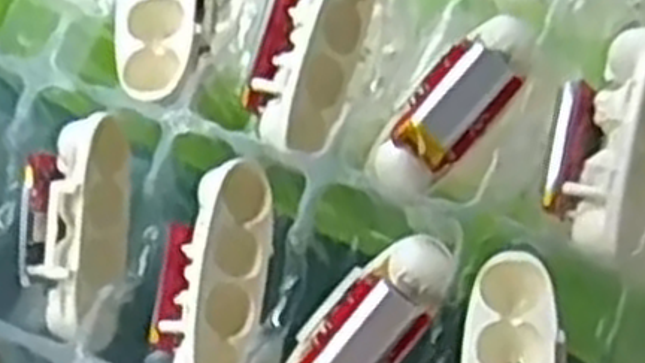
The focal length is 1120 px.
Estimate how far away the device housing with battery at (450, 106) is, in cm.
30.3
